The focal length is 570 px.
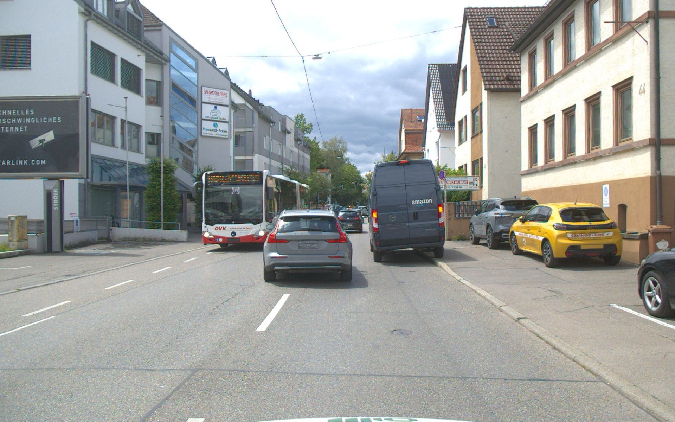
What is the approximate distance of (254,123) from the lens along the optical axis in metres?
61.5

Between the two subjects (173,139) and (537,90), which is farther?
(173,139)

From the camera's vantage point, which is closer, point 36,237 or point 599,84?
point 599,84

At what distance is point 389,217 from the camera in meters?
15.7

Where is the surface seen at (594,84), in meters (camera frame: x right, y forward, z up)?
(7.38, 16.65, 3.43)

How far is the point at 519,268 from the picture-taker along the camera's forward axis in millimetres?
13641

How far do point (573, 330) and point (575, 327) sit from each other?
0.58ft

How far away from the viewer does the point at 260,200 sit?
22.9 m

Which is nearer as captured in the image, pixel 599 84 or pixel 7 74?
pixel 599 84

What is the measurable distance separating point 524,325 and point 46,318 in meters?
6.81

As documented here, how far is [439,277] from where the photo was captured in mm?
12743

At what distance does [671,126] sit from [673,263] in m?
7.21

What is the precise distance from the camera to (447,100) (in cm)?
4681

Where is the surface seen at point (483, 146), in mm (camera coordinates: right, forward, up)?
(7503, 30224, 3098)

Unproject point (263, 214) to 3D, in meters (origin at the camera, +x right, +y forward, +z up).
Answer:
(-3.05, 21.69, -0.25)

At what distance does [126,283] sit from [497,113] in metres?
22.1

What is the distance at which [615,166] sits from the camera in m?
15.3

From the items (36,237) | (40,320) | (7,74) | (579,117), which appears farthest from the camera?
(7,74)

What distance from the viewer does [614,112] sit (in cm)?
1535

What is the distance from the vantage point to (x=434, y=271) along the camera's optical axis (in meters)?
13.9

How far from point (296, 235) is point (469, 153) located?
24959 millimetres

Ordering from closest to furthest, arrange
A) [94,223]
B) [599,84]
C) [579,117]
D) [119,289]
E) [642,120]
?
[119,289], [642,120], [599,84], [579,117], [94,223]

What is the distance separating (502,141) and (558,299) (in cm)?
2103
